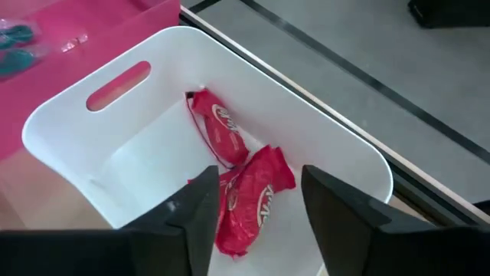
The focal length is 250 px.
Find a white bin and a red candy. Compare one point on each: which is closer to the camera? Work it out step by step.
White bin: pixel (128, 150), depth ≈ 22.7 cm
Red candy: pixel (266, 176), depth ≈ 19.3 cm
Comparison: 19.3 < 22.7
Closer: red candy
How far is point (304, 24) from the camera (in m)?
1.71
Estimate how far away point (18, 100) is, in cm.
19.2
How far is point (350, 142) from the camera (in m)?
0.16
